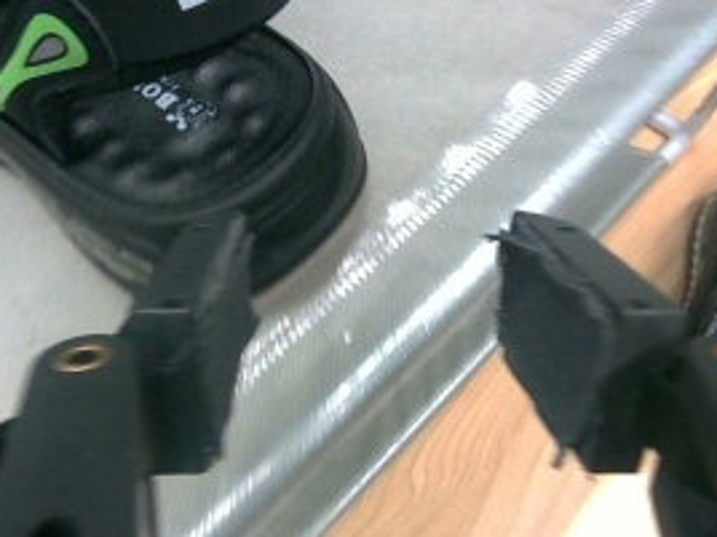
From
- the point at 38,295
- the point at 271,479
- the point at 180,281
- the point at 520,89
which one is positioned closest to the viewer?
the point at 180,281

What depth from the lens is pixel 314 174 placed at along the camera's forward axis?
12.8 centimetres

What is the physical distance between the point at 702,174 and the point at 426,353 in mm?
323

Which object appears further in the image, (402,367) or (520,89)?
(520,89)

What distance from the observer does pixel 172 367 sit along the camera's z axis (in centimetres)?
7.3

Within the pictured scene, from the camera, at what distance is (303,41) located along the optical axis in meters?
0.175

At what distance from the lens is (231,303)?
8.8 cm

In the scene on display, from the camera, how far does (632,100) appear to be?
153 millimetres

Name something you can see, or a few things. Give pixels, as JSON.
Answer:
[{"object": "green sandal", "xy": [103, 100]}]

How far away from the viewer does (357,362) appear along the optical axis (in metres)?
0.123

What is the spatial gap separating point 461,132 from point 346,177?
3.9 centimetres

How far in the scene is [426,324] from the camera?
0.417 ft

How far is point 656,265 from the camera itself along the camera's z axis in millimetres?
343

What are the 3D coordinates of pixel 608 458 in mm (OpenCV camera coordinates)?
(36, 27, 84)

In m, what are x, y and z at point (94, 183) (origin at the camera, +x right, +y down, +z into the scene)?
(-0.056, -0.018, 0.122)

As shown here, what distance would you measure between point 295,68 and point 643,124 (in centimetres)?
9.1

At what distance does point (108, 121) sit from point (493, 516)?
0.831 ft

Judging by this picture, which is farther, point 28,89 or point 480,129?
point 480,129
